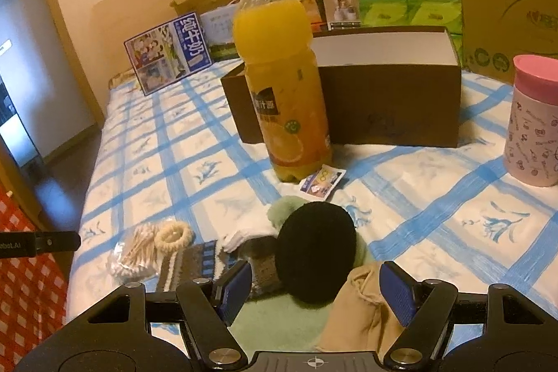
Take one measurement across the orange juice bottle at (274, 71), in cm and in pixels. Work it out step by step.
True size ≈ 8.0 cm
Edge pixels: (246, 80), (315, 59)
Size in pixels = √((315 − 246)² + (80 − 59)²) = 72 px
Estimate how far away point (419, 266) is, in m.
0.266
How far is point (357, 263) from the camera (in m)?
0.259
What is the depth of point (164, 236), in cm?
33.7
